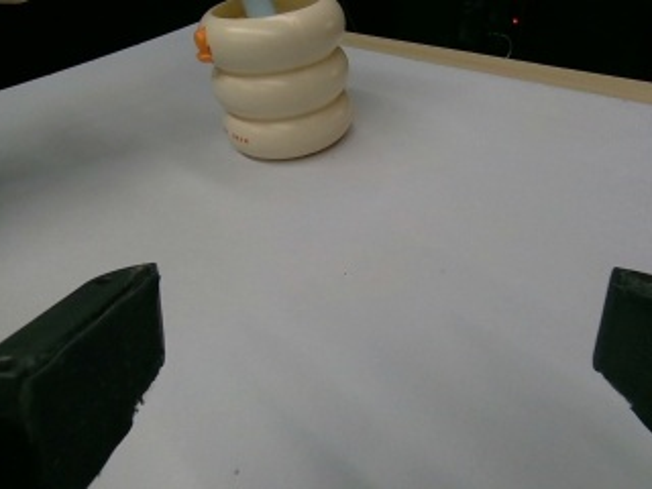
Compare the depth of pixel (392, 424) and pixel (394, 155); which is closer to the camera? Pixel (392, 424)
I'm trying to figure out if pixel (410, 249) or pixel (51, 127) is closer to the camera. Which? Pixel (410, 249)
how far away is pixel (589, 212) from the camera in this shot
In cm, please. 25.0 centimetres
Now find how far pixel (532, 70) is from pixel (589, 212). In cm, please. 27.2 centimetres
